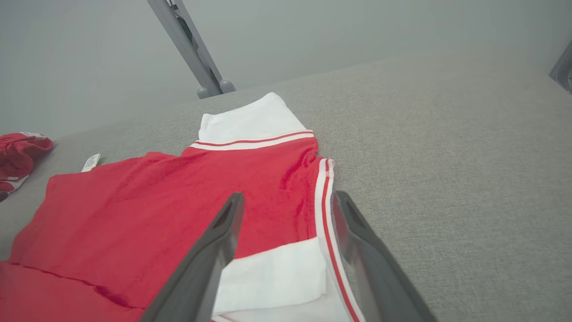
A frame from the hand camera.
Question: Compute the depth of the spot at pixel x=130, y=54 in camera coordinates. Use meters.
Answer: about 0.598m

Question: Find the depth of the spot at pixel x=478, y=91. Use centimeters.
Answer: about 25.1cm

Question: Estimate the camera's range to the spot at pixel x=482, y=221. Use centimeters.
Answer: about 16.7cm

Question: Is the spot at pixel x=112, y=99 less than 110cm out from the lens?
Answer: yes

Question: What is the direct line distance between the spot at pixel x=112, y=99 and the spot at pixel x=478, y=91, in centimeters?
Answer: about 93.6cm

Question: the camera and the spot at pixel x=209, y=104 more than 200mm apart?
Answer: yes

